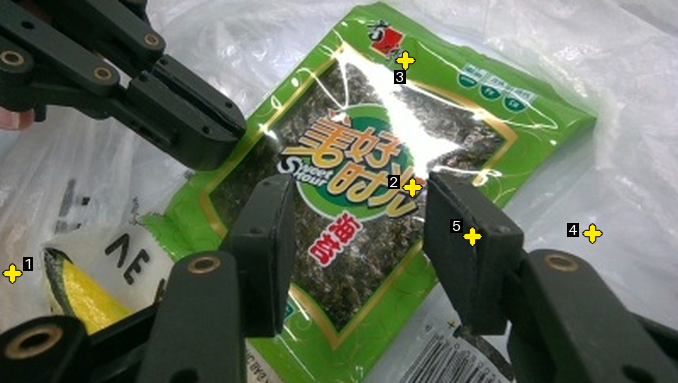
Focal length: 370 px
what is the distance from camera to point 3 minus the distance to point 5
0.077 metres
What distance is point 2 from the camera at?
0.132 metres
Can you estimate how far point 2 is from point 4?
0.062 metres
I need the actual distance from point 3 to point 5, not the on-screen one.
0.099 metres
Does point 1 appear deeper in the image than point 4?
Yes
